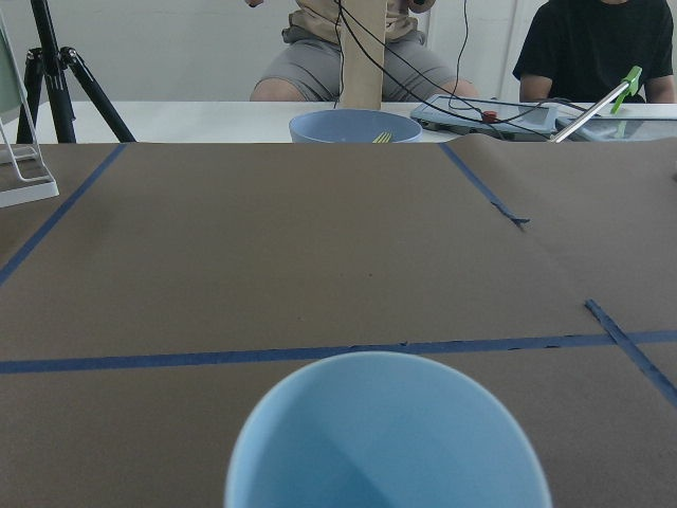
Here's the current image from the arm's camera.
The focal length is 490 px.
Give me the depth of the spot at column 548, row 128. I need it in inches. 39.1
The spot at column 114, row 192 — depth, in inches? 18.8
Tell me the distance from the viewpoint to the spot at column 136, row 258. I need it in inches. 14.6
